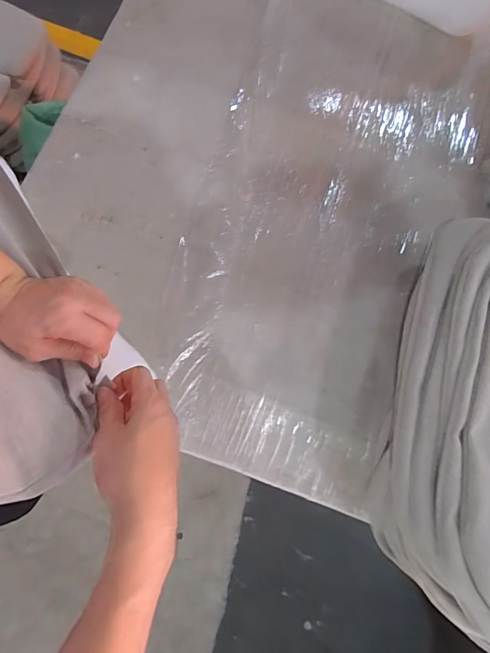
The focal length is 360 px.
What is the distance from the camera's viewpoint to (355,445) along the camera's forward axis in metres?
0.583

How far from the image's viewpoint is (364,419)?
58.3 cm

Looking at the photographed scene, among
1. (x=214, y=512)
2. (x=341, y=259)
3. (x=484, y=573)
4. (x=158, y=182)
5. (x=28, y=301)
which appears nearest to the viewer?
(x=28, y=301)

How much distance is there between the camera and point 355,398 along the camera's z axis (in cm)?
58.4

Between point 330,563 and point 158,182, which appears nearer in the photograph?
point 158,182

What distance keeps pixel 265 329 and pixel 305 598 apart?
1.079m

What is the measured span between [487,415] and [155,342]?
1.341 ft

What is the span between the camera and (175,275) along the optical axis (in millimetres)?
537

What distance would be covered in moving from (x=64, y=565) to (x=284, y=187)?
1231mm

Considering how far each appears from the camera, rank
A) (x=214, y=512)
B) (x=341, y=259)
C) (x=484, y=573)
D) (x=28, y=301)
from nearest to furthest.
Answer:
(x=28, y=301) < (x=484, y=573) < (x=341, y=259) < (x=214, y=512)

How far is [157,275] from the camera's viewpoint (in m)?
0.534

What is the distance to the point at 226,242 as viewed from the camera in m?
0.557

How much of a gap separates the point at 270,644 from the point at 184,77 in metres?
1.508

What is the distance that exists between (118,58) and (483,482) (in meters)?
0.775

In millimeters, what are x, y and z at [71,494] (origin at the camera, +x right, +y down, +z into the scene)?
(-550, 487, 1205)

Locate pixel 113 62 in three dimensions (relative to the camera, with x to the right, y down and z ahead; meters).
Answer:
(-0.232, -0.466, 0.513)

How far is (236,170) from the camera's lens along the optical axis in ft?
1.831

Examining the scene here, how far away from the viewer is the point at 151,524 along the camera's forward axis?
0.313 meters

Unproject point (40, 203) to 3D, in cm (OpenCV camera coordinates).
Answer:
(-32.3, -19.4, 49.3)

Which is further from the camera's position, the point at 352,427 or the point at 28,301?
the point at 352,427

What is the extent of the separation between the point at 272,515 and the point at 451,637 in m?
0.552

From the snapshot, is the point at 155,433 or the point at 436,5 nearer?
the point at 155,433

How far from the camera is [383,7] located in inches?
24.60
